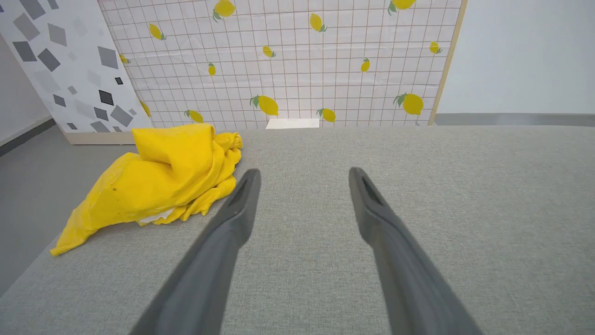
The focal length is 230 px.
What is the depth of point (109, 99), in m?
0.998
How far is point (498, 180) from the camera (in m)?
0.294
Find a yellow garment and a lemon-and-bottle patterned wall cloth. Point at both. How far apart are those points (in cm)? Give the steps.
Yellow garment: pixel (176, 177), depth ≈ 26.2 cm
Lemon-and-bottle patterned wall cloth: pixel (236, 63), depth ≈ 86.7 cm
Offset across the image ≈ 39.9 cm
Depth offset = 86.7 - 26.2 = 60.5 cm
Straight-line distance = √(offset across the image² + depth offset²) = √(39.9² + 60.5²) = 72.5 cm
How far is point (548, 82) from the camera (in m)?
0.973
